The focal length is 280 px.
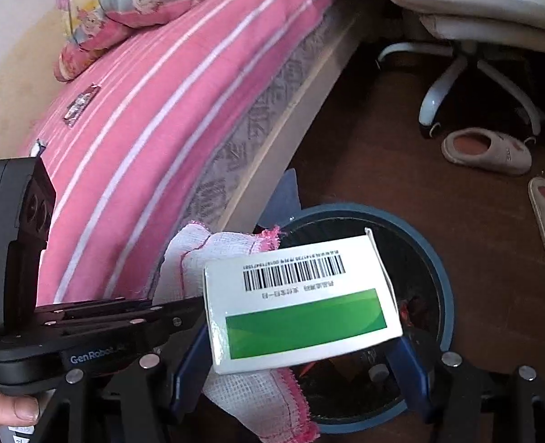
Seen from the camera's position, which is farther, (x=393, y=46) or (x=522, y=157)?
(x=393, y=46)

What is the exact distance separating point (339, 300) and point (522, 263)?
62.0 cm

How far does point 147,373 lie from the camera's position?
0.067 metres

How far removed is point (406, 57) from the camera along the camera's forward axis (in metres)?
0.827

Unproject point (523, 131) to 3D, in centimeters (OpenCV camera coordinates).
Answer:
(70.9, -27.8, 52.7)

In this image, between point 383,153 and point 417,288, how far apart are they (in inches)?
18.99

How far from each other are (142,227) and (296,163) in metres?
0.540

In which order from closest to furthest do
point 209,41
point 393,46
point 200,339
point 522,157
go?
point 200,339, point 209,41, point 522,157, point 393,46

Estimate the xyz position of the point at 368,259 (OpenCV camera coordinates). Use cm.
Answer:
(3.5, 1.4, 9.7)

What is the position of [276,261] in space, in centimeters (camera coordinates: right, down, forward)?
(0.1, 1.4, 10.0)

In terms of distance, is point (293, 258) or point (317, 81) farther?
point (317, 81)

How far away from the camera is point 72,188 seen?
1.022 ft

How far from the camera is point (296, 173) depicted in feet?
2.527

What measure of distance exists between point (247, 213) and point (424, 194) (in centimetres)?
41.9

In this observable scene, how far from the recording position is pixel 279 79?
489mm

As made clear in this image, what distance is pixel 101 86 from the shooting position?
43.7 cm

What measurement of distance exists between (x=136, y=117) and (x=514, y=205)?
783 mm

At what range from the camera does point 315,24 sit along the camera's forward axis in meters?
0.500

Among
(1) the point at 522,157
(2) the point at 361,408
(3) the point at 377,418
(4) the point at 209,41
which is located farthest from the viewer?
(1) the point at 522,157

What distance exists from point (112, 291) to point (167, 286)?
0.208 m

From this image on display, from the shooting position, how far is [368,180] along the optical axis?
2.213 feet

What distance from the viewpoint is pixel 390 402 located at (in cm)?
22.4

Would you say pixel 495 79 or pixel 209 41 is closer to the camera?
pixel 209 41
